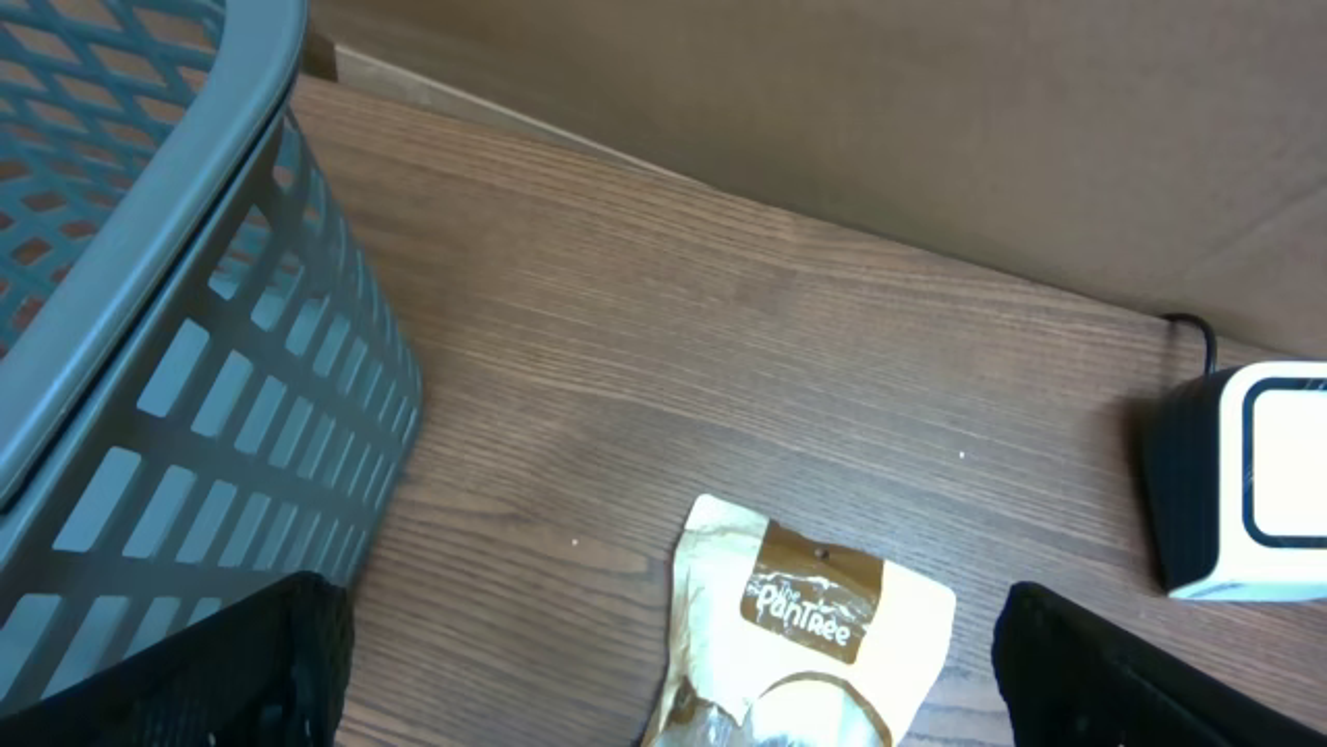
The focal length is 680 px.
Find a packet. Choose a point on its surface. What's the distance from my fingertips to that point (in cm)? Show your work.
Where the fingertips would meet: at (658, 614), depth ≈ 9.5 cm
Packet: at (809, 629), depth ≈ 36.0 cm
Forward = object depth - fingertip depth = 36.0 - 9.5 = 26.5 cm
Right of the fingertips ≈ 7.8 cm
Down from the fingertips ≈ 10.2 cm
Distance = √(forward² + right² + down²) = √(26.5² + 7.8² + 10.2²) = 29.4 cm
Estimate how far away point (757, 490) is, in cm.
40.5
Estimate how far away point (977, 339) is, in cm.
44.3
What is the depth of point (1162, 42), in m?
0.292
